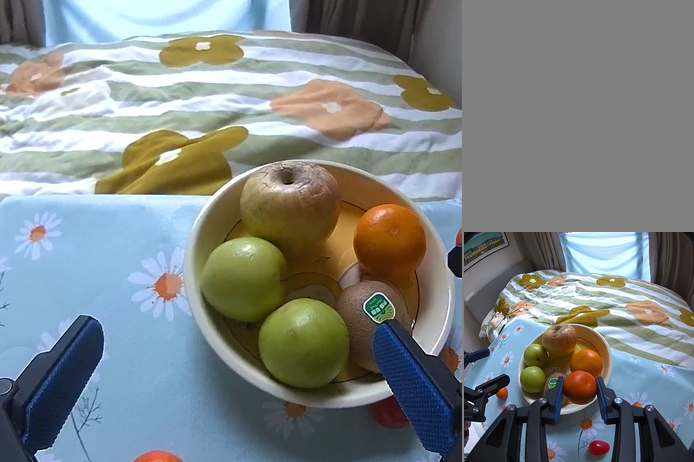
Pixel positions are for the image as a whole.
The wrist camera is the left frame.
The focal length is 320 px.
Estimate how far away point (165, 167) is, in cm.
55.1
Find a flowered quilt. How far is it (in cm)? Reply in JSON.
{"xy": [158, 117], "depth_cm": 68.5}
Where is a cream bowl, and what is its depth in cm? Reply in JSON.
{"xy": [201, 242], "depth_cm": 22.4}
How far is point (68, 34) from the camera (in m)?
1.128
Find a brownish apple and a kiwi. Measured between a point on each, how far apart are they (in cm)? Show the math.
Brownish apple: pixel (290, 211), depth: about 19.9 cm
Kiwi: pixel (366, 320), depth: about 17.7 cm
Difference in the image plane: about 8.0 cm
Depth difference = 19.9 - 17.7 = 2.2 cm
Total distance = sqrt(difference in the image plane^2 + depth difference^2) = sqrt(8.0^2 + 2.2^2) = 8.3 cm
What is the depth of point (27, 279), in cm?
23.1
